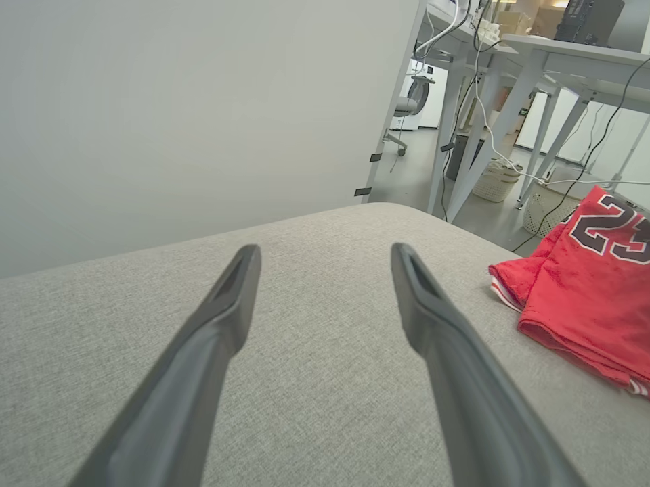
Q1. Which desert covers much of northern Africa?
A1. The Sahara Desert covers much of northern Africa.

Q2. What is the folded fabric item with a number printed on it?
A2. A red sports jersey

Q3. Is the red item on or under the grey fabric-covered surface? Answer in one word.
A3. On

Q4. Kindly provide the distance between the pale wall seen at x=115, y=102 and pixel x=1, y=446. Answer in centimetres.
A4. Roughly 40.9 cm.

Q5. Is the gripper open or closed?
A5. The gripper is open.

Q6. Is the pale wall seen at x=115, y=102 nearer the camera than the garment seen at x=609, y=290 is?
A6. no

